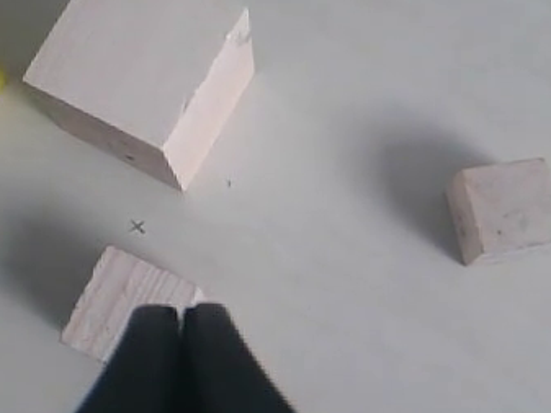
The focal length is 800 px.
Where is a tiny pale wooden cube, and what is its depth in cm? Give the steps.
Location: (506, 206)
Edges: (496, 165), (518, 254)
Size in pixels = √((518 − 496)² + (254 − 165)²) = 92 px
True size ≈ 4.1 cm
Distance from the camera = focal length × true size / size in pixels = 800 × 4.1 / 92 = 35.7 cm
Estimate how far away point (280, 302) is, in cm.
41.0
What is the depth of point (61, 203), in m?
0.444
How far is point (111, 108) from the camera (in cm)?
36.8
